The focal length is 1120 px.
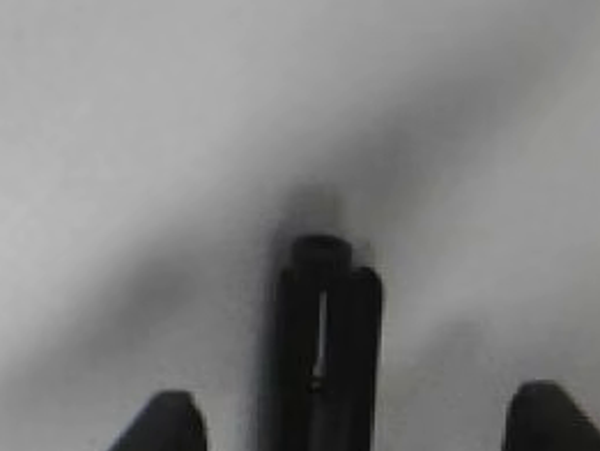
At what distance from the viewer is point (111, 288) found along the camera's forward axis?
140mm

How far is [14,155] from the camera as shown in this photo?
0.436 feet

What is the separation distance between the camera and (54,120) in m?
0.13

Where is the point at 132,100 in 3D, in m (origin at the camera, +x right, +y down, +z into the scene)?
(-0.019, -0.014, 0.132)

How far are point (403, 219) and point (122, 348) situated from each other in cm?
3.9

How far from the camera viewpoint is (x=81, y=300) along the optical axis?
0.461 feet

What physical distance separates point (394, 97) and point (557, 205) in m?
0.03

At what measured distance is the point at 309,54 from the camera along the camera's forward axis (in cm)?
13.2

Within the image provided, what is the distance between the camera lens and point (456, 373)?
15.0cm

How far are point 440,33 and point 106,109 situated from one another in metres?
0.04

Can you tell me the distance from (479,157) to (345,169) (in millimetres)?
17

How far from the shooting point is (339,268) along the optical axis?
0.444 ft

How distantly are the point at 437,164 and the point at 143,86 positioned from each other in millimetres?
37

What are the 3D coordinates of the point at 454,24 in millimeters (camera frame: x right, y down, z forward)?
(18, -24, 132)

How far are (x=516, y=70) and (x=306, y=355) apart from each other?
4.3 cm

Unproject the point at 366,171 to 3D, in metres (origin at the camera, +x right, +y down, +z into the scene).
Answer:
(0.008, -0.007, 0.138)

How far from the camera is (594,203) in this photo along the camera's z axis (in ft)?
0.47

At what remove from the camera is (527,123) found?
0.14 m
